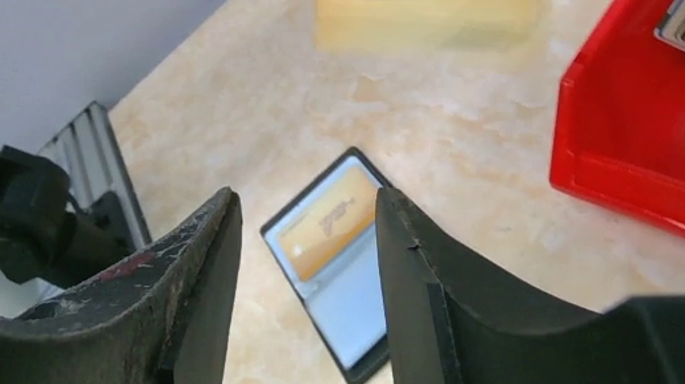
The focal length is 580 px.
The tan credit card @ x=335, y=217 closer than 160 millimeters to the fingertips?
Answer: no
